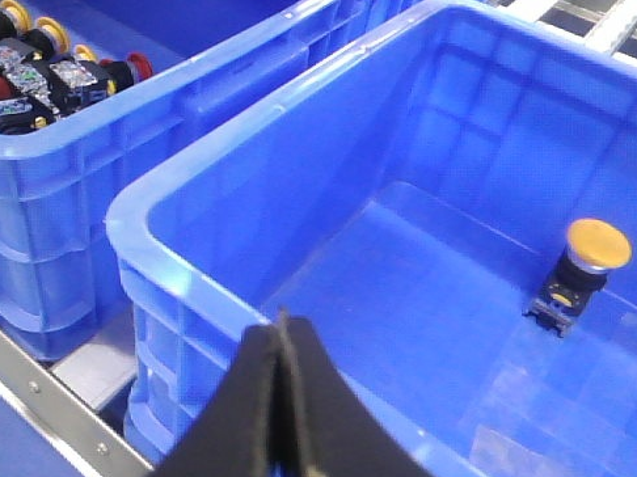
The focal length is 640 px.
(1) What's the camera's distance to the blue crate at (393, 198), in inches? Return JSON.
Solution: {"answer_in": 20.6}
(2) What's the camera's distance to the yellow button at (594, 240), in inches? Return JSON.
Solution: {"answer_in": 15.8}
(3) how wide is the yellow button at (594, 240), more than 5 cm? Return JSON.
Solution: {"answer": false}
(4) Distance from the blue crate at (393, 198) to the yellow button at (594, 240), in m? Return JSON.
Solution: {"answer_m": 0.159}
